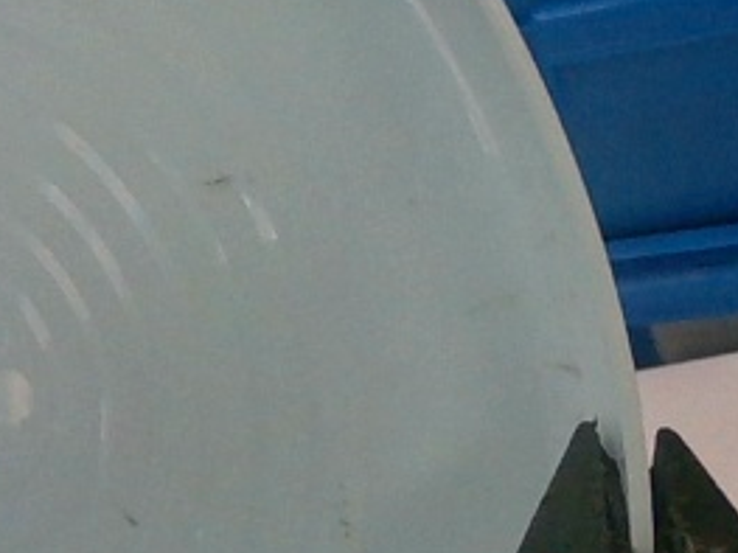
Measured in 3D, the distance from pixel (228, 425) to the tray @ (29, 242) is 0.031 m.
Measured in 3D, the distance from pixel (711, 82) to pixel (122, 94) is 0.422 m.
Measured in 3D, the distance from pixel (722, 167) to pixel (649, 231) is 0.055 m.
Measured in 3D, the distance from pixel (444, 380) to pixel (304, 349) is 0.019 m.
Along the camera's viewing axis, the tray @ (29, 242) is 0.131 m out.
Given pixel (722, 167) and pixel (122, 94), the farther one from the lens is pixel (722, 167).
